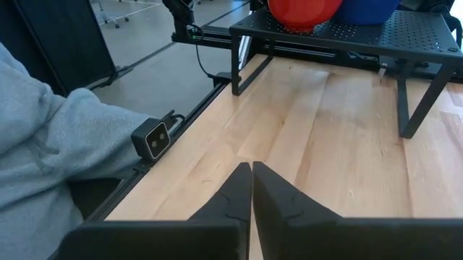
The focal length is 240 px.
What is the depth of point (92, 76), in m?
2.260
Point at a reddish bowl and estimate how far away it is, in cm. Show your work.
Pixel: (301, 14)
Edge pixels: (273, 16), (331, 16)
Size in pixels = 331 − 273 = 58 px
Actual size ≈ 8.4 cm
Distance from the camera = focal length × actual size / size in pixels = 240 × 8.4 / 58 = 34.8 cm
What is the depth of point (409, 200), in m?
0.290
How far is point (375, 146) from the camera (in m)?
0.363
